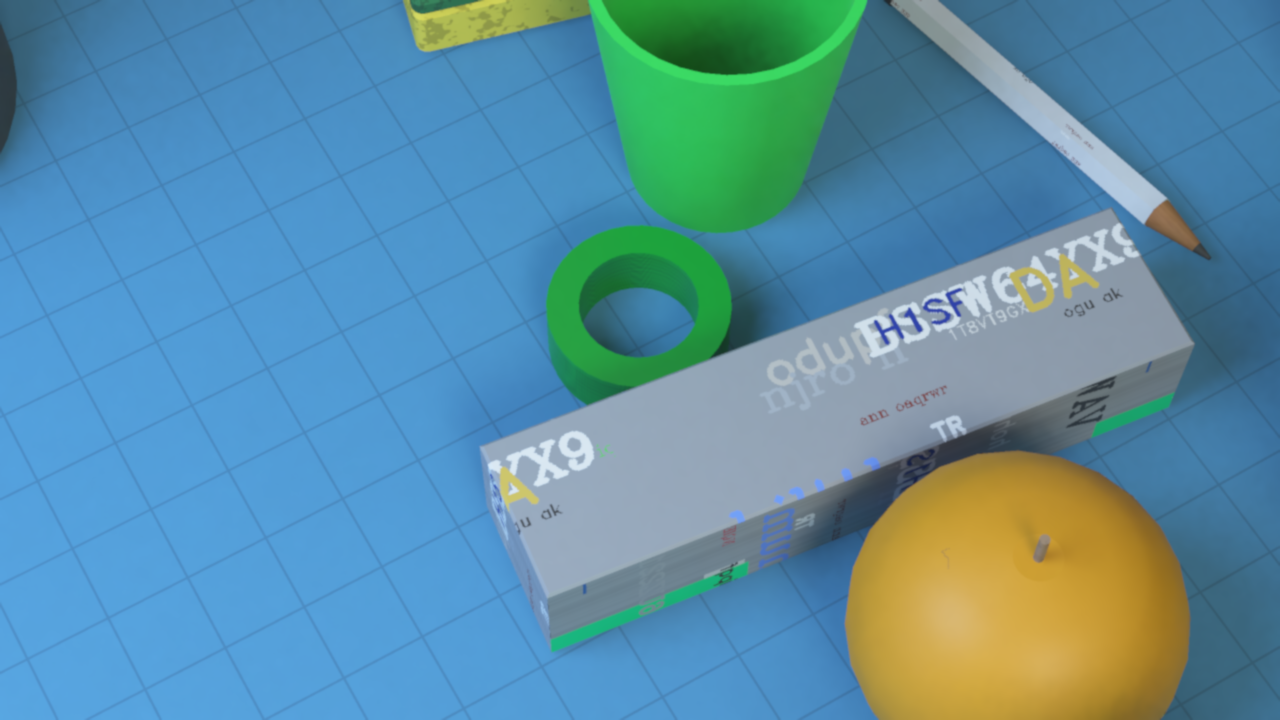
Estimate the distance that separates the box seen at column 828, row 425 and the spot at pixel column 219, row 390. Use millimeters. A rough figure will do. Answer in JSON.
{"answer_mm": 167}
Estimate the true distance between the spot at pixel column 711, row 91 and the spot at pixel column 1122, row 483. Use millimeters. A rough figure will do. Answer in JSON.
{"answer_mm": 154}
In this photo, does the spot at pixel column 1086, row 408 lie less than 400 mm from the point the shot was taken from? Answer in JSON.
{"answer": false}
